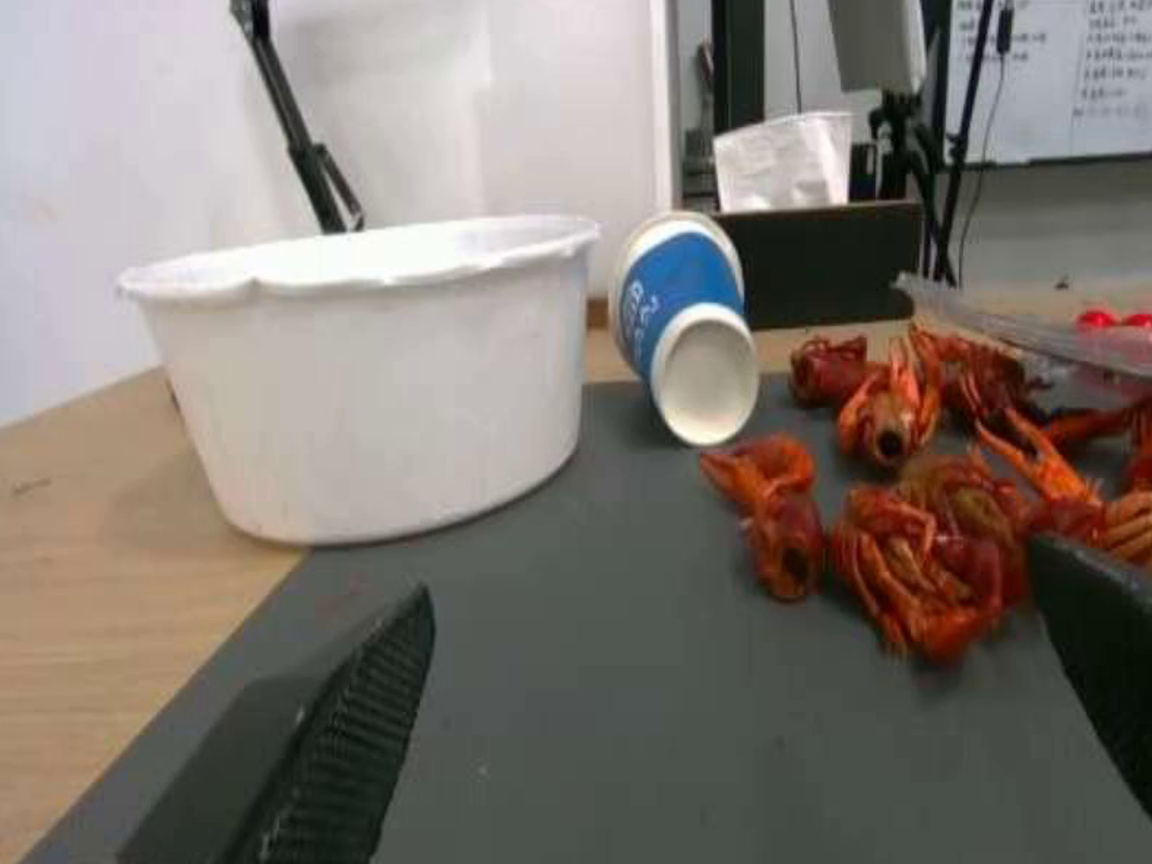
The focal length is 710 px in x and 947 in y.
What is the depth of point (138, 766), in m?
0.21
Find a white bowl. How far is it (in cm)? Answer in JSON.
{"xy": [380, 383], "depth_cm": 28.9}
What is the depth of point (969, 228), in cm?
261.4
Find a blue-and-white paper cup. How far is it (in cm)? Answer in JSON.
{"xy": [681, 335], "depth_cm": 38.0}
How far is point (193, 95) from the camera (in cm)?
69.5
